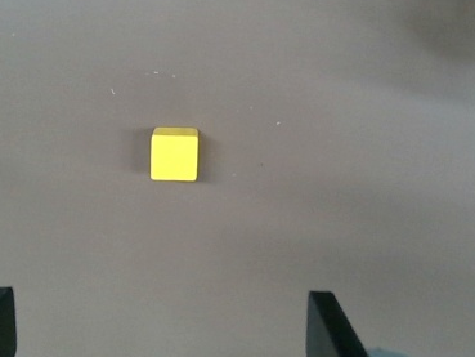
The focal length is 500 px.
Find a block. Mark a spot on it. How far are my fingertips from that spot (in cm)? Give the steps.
Where the fingertips would meet: pixel (166, 303), depth: about 16.4 cm
Block: pixel (174, 154), depth: about 53.3 cm
Ahead = object depth - fingertip depth = 53.3 - 16.4 = 36.9 cm
Right of the fingertips: about -1.5 cm
Down from the fingertips: about -2.5 cm
Distance = sqrt(ahead^2 + right^2 + down^2) = sqrt(36.9^2 + (-1.5)^2 + (-2.5)^2) = 37.0 cm
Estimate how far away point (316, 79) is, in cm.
56.7
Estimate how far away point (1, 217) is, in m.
0.602
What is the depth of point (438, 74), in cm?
56.4
